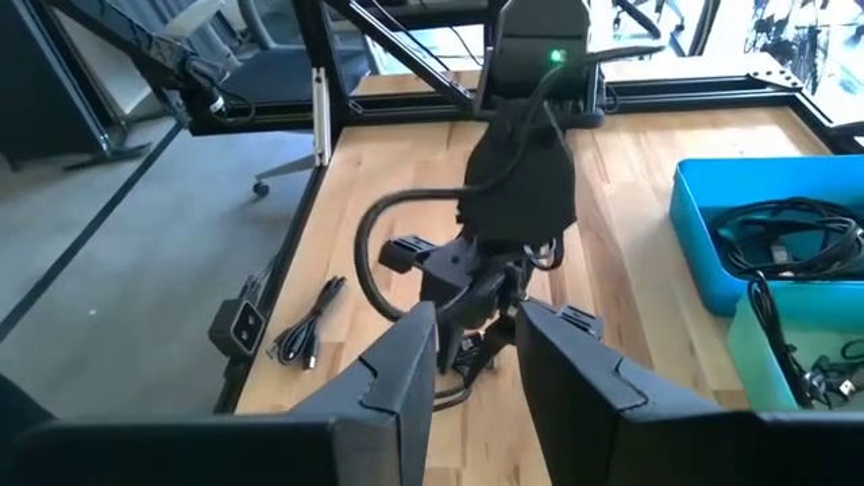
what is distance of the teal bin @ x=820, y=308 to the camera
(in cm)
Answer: 40.0 cm
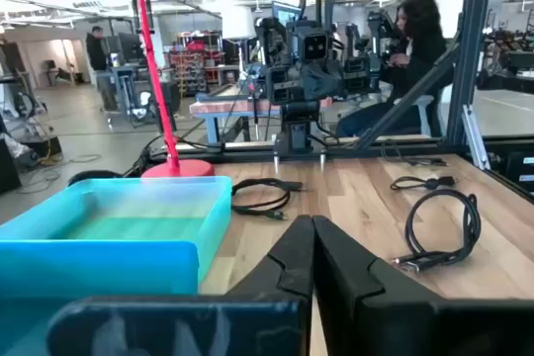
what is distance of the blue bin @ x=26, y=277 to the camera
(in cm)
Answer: 35.1 cm
